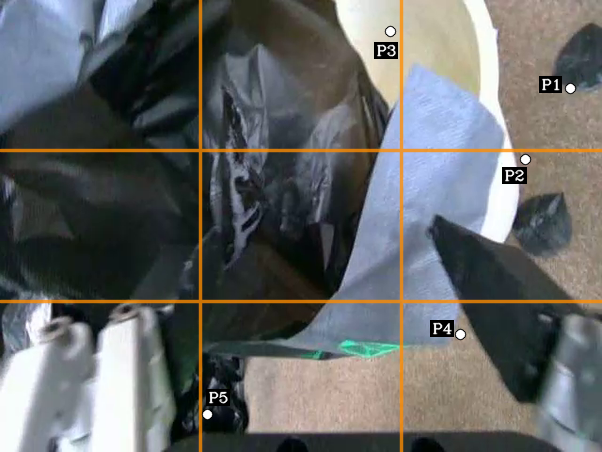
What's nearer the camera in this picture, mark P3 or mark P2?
mark P3

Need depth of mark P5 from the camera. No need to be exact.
about 30 inches

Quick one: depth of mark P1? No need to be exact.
about 16 inches

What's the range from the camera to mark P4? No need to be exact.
about 17 inches

